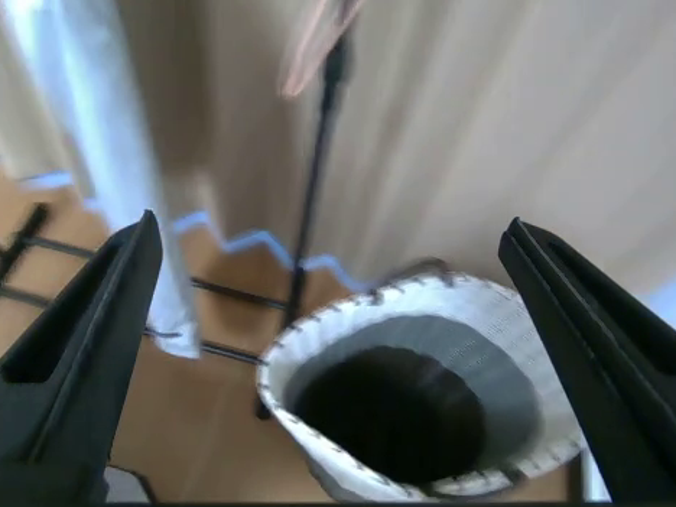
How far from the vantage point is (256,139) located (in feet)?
3.232

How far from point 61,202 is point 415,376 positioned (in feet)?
3.263

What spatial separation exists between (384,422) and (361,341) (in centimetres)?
20.9

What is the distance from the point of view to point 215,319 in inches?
45.41

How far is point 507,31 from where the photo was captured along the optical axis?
71.3 centimetres

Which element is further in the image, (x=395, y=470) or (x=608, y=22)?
(x=395, y=470)

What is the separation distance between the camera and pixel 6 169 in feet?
3.905

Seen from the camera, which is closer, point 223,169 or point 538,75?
point 538,75

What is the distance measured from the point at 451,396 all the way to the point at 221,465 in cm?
51.6

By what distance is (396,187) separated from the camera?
102.7 cm

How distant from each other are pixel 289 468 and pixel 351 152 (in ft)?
2.246

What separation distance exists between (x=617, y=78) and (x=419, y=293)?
0.438 m

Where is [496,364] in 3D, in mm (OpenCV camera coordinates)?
(305, 216, 934)

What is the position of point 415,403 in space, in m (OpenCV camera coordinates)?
(0.169, 0.331, 1.048)

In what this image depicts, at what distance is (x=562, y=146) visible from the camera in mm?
838

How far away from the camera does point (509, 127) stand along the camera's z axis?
843 mm

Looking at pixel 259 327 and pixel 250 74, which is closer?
pixel 250 74

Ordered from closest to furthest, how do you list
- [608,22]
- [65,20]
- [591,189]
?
[65,20] → [608,22] → [591,189]

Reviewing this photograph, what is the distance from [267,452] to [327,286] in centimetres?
44.3

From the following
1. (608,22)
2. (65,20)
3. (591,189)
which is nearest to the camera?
(65,20)

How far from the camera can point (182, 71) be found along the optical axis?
0.880m

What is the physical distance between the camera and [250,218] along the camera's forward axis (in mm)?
1220

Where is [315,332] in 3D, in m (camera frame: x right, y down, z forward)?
(-0.036, 0.129, 0.756)
